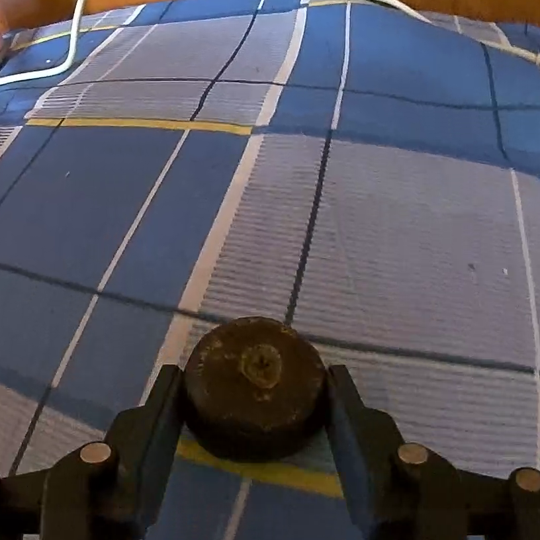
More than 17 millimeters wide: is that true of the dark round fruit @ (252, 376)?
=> yes
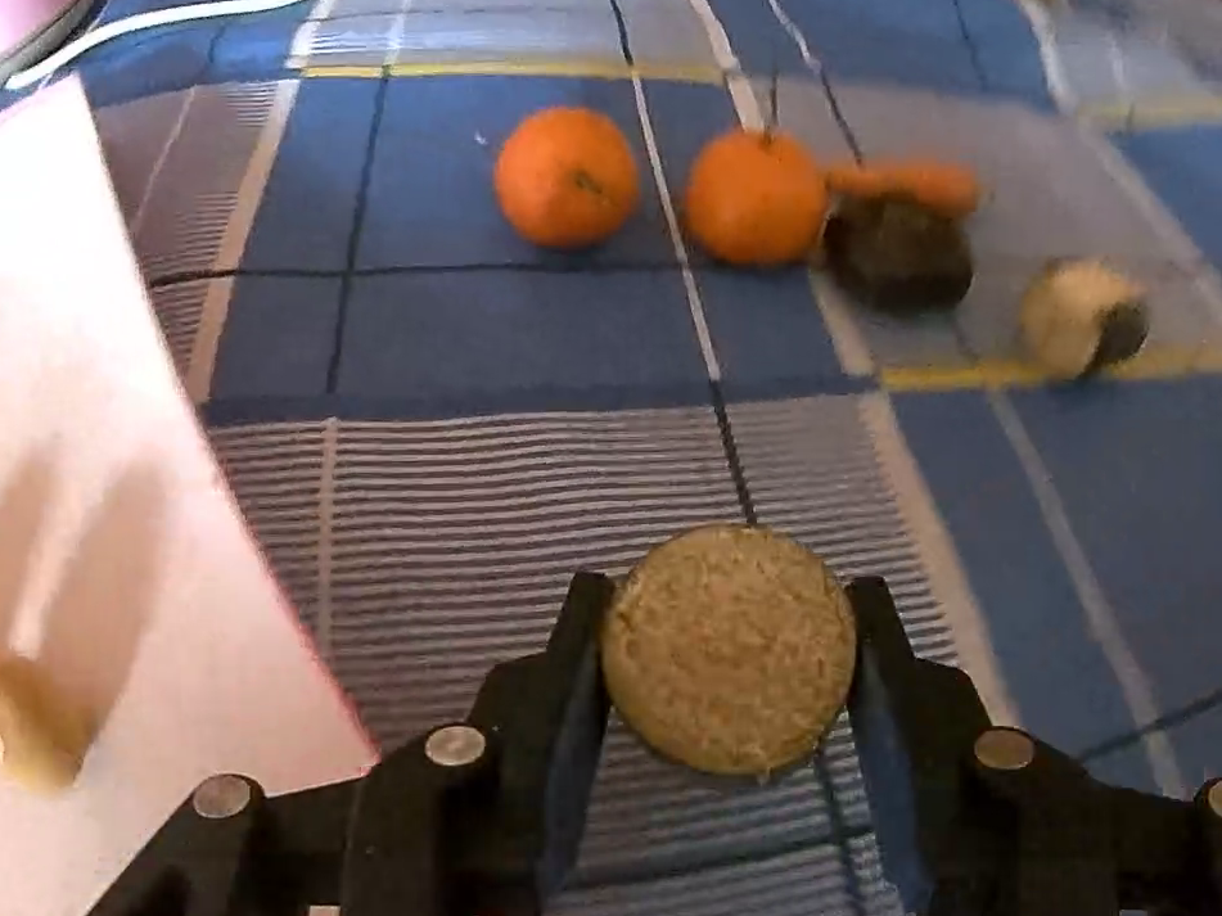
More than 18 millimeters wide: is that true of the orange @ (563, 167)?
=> yes
